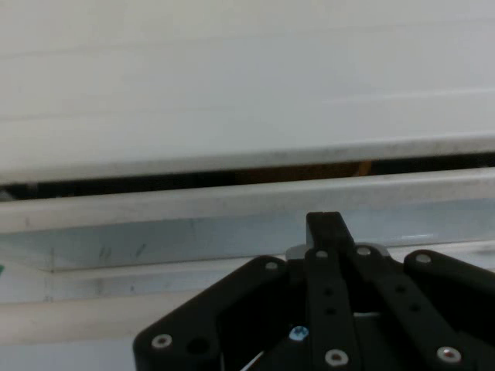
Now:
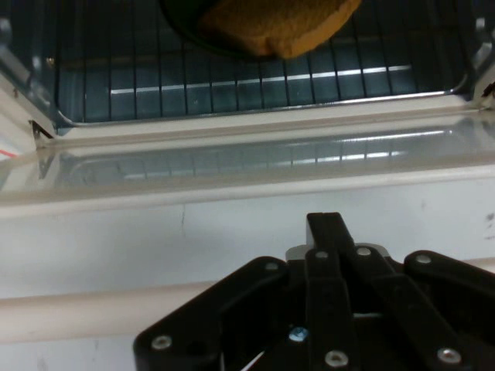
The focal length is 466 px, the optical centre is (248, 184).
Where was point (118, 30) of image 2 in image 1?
hidden
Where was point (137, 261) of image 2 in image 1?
out of view
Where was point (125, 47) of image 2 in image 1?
hidden
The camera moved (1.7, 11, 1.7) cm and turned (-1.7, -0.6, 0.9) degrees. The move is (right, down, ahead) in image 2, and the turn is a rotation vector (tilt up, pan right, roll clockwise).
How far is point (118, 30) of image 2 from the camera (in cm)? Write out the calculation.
In image 1: hidden, so can't triangulate
Depth ~ 50.7 cm
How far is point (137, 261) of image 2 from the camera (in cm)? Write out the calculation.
In image 1: out of view, so can't triangulate
Depth ~ 45.0 cm
